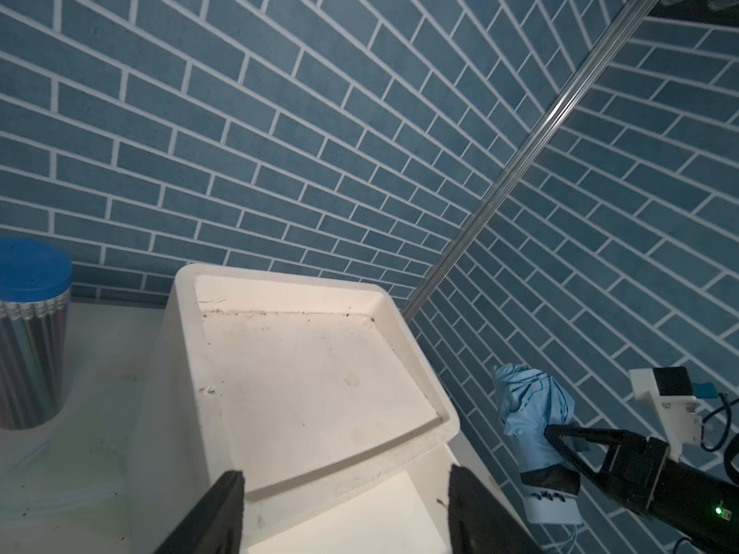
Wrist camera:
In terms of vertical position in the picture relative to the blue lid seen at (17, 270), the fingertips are further down.
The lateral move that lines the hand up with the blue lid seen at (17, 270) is 281 mm left.
